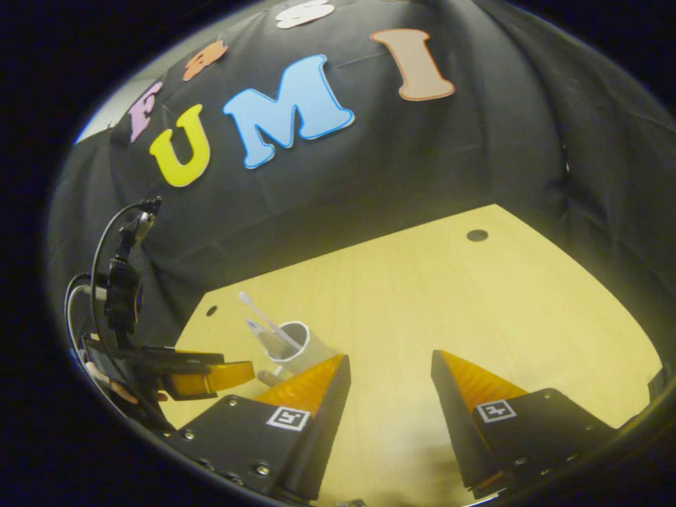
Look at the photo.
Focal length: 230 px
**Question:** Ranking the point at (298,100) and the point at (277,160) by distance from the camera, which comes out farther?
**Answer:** the point at (277,160)

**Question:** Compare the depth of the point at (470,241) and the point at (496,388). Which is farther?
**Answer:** the point at (470,241)

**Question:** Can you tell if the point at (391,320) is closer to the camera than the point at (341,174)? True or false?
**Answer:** true

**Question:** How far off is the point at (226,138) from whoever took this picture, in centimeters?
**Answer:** 55.3cm

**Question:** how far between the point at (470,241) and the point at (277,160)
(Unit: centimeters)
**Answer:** 57.9cm

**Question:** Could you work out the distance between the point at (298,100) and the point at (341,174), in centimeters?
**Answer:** 28.1cm

